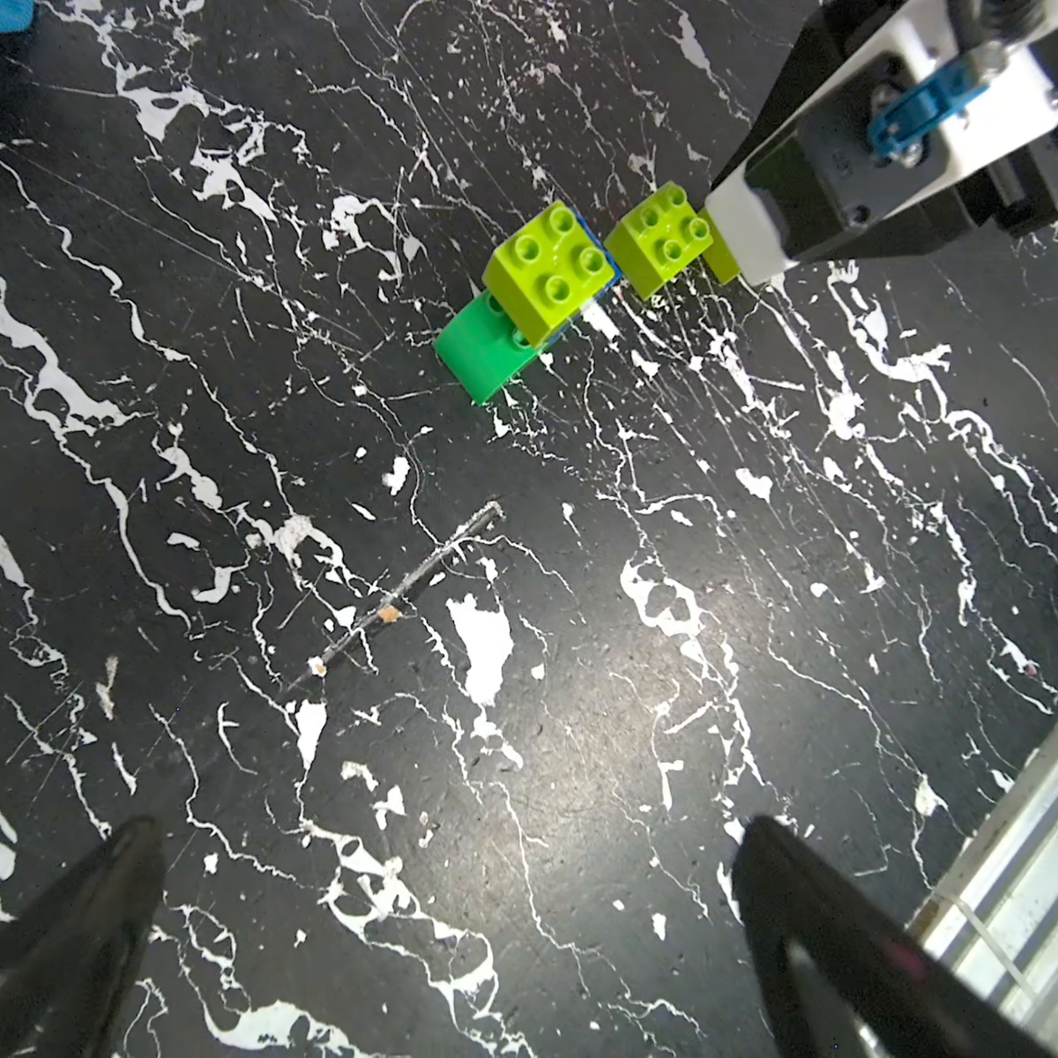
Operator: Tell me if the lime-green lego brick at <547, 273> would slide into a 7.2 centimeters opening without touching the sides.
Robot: yes
